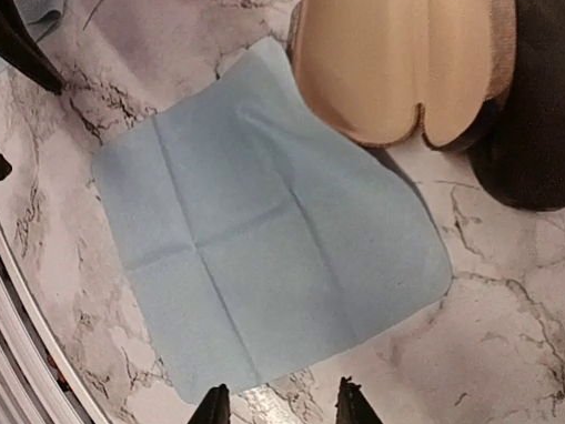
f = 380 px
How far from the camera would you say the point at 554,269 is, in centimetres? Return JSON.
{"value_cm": 15.0}

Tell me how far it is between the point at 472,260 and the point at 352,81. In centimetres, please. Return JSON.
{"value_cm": 9.3}

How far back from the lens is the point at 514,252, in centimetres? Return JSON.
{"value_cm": 15.3}

